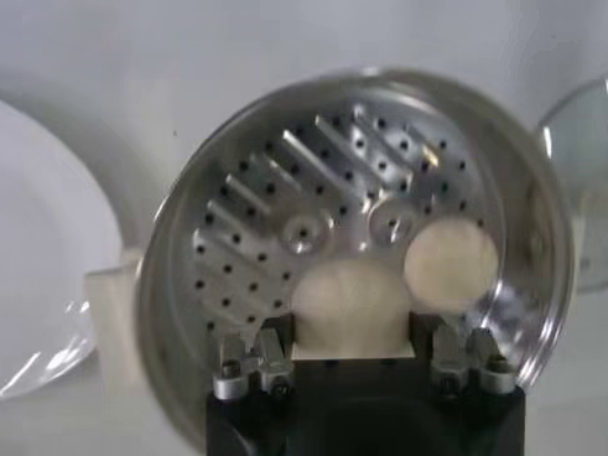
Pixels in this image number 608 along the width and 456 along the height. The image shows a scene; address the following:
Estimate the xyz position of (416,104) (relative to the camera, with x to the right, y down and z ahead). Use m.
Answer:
(0.084, -0.091, 0.297)

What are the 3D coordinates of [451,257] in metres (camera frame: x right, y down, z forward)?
(0.117, 0.023, 0.315)

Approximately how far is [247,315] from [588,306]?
0.529m

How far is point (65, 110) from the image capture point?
0.410 meters

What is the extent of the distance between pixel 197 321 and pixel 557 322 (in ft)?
0.901

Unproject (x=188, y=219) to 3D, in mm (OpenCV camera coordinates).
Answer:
(-82, -6, 301)

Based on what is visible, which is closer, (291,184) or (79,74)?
(291,184)

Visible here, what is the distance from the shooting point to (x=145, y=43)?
0.404 m

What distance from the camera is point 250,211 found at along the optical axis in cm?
30.8

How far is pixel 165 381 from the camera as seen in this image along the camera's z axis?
0.265 meters

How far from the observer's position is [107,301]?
26.8 cm

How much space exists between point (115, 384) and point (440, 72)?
1.405 ft

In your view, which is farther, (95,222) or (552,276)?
(95,222)

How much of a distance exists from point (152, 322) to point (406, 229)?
0.653 feet

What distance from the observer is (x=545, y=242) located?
0.288 meters

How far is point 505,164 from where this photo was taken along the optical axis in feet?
0.962

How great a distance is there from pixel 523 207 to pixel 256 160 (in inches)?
8.06

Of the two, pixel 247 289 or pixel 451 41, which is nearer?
pixel 247 289

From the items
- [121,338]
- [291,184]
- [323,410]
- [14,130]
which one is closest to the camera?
[323,410]

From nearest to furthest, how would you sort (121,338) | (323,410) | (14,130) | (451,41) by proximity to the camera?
(323,410)
(121,338)
(14,130)
(451,41)

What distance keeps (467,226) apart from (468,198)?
2.5 cm

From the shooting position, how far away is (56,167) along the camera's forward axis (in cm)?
40.6

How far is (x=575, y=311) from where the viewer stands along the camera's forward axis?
566 mm
